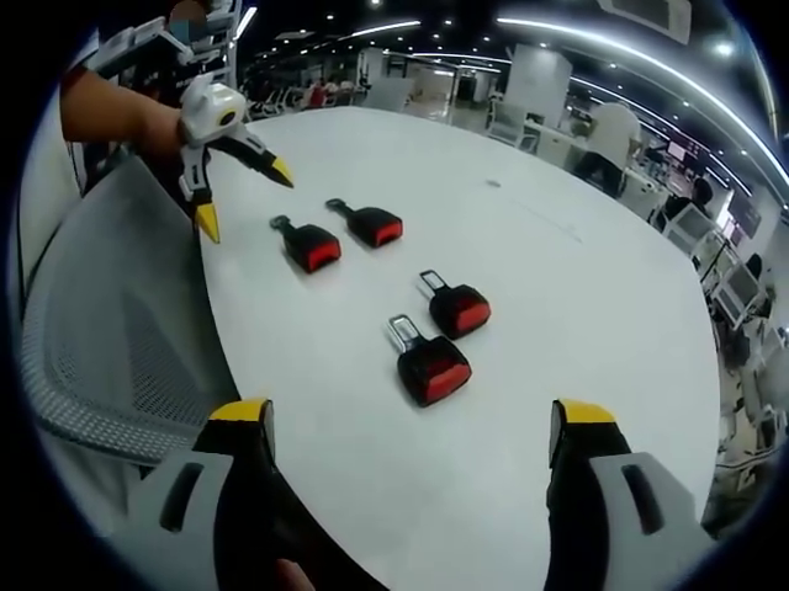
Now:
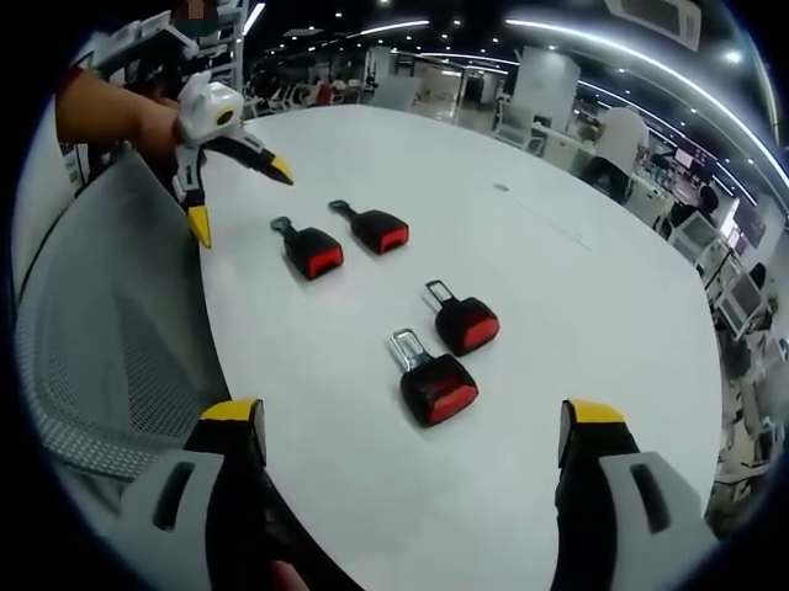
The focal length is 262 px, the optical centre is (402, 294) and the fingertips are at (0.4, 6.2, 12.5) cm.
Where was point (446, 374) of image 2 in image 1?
[441, 356]
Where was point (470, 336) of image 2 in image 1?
[462, 320]
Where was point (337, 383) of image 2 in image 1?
[336, 368]
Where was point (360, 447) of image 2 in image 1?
[360, 428]
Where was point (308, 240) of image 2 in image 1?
[307, 236]
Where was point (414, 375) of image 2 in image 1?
[410, 356]
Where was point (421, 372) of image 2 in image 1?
[416, 353]
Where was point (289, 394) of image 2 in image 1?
[289, 381]
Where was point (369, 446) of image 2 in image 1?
[368, 426]
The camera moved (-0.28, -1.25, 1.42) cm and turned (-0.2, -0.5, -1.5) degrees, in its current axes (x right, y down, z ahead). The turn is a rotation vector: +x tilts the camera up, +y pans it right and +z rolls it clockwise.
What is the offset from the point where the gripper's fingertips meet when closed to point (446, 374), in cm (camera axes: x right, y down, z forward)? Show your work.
Match in image 1: (441, 356)
Lens distortion: too large to triangulate
Depth ~ 19.7 cm
Right of the camera ~ 3.5 cm
Down from the camera ~ 6.4 cm
Offset = (right, down, depth) - fingertips = (3.5, 6.4, 19.7) - (0.4, 6.2, 12.5) = (3.1, 0.2, 7.2) cm
If I closed now, would that point be between the fingertips? no
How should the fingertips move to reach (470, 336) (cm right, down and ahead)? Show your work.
Match in image 1: (462, 320)
Lens distortion: too large to triangulate
Depth ~ 23.5 cm
Right of the camera ~ 6.3 cm
Down from the camera ~ 4.0 cm
Offset = (right, down, depth) - fingertips = (6.3, 4.0, 23.5) - (0.4, 6.2, 12.5) = (5.9, -2.2, 11.0) cm
If I closed now, would that point be between the fingertips? no
